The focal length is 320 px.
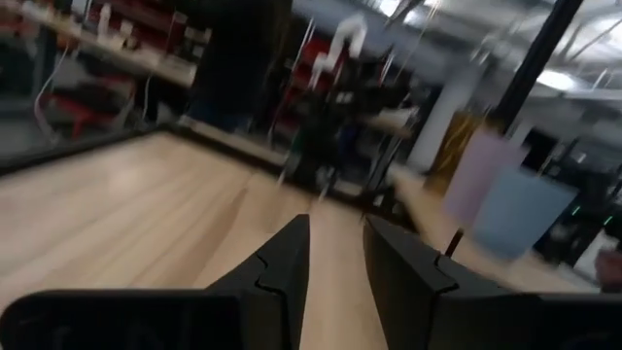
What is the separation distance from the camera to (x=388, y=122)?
2203 millimetres

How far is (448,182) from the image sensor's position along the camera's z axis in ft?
1.975

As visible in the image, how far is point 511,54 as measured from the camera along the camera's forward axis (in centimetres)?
393.1

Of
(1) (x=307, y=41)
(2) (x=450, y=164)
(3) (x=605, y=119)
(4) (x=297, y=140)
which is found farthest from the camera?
(3) (x=605, y=119)

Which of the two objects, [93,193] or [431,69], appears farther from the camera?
[431,69]

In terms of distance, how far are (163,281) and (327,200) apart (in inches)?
18.68

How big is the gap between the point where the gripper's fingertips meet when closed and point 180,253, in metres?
0.342

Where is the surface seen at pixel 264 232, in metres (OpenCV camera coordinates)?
(-0.080, 0.090, 0.517)

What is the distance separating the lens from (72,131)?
6.374 feet

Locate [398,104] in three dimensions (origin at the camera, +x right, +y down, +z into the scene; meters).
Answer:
(0.158, -0.136, 0.581)

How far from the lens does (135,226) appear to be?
40.5 cm

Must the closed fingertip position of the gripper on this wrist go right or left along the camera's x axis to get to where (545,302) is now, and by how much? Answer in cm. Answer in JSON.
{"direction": "right", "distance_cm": 1.7}

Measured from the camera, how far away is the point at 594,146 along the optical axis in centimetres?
404.1

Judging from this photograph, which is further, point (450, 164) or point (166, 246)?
point (450, 164)

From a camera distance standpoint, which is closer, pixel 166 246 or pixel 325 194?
pixel 166 246

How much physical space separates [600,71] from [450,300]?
487.4 centimetres

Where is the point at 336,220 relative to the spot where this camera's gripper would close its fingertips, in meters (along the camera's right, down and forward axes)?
(0.040, 0.072, 0.576)

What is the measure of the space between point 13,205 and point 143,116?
2137mm

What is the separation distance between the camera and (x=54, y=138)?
6.160ft

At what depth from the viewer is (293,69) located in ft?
11.358

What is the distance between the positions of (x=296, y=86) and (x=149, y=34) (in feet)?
5.255

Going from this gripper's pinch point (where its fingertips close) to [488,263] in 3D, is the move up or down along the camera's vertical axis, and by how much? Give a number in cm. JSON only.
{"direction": "down", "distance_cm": 7.7}

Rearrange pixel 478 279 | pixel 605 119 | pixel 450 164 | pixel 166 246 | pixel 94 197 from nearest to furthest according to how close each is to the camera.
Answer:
pixel 478 279 → pixel 166 246 → pixel 94 197 → pixel 450 164 → pixel 605 119

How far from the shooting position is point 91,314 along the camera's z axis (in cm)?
3.5

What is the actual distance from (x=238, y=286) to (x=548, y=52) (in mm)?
780

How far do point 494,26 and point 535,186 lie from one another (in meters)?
4.032

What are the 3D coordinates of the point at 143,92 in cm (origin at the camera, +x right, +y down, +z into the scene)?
(-119.3, -59.9, 219.1)
